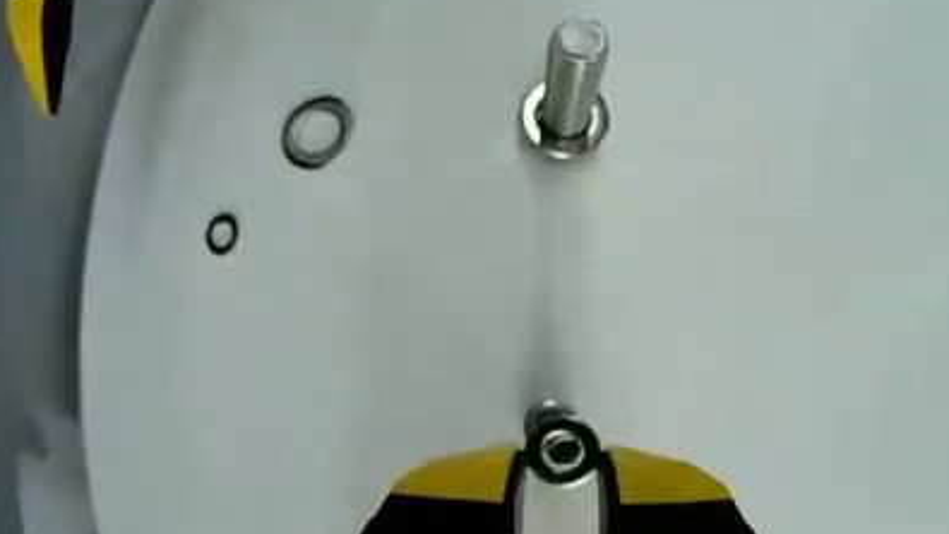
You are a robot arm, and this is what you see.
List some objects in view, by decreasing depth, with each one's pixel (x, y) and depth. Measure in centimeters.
- metal washer ring: [553, 147]; 19.6 cm
- small black ring: [222, 234]; 19.2 cm
- silver metal bolt: [565, 116]; 18.2 cm

